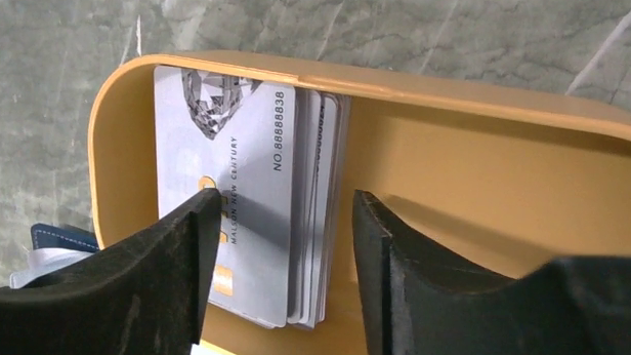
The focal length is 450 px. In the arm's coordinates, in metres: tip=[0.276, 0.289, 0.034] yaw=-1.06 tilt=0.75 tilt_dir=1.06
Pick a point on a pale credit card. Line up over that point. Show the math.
Pale credit card: pixel (224, 117)
Going straight down, the gripper lands at: (286, 202)
Offset right in the picture ≈ -0.017 m
Offset up in the picture ≈ 0.029 m
Picture right, in the arm's axes = (cos(yaw), sin(yaw)) = (cos(-1.06), sin(-1.06)) = (0.489, -0.872)
Picture up, in the arm's axes = (-sin(yaw), cos(yaw)) = (0.872, 0.489)
Move = offset right × picture right + offset up × picture up = -0.017 × (0.489, -0.872) + 0.029 × (0.872, 0.489) = (0.017, 0.029) m
Target = tip + move = (0.276, 0.289) + (0.017, 0.029) = (0.293, 0.318) m
Length of the move = √(0.017² + 0.029²) = 0.034 m
Lined up already (within 0.02 m)? 0.034 ≥ 0.02, so no
